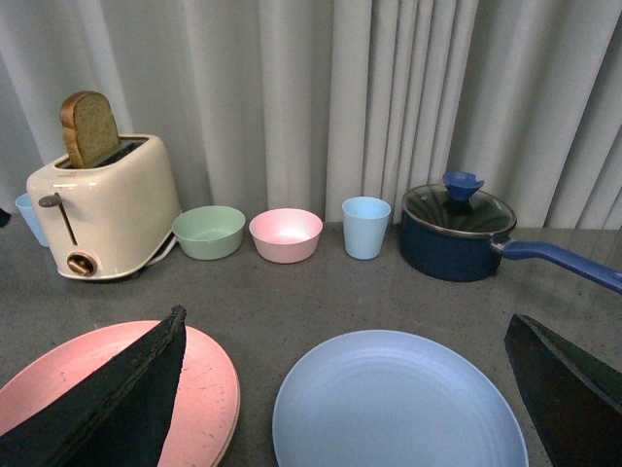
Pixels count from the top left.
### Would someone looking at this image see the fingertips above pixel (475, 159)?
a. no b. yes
a.

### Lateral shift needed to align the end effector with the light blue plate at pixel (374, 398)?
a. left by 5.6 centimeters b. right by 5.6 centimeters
b.

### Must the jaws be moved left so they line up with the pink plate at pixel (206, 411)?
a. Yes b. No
a.

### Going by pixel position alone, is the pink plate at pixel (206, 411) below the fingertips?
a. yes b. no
a.

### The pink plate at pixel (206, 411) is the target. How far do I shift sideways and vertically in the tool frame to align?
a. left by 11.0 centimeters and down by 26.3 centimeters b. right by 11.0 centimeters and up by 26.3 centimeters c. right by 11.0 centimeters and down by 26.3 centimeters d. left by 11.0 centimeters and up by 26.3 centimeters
a.

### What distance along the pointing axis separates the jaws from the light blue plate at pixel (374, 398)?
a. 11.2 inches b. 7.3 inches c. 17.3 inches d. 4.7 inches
b.

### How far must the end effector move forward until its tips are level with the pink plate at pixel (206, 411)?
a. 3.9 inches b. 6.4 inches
b.

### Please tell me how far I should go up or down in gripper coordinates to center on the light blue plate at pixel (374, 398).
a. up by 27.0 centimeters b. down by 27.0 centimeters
b.

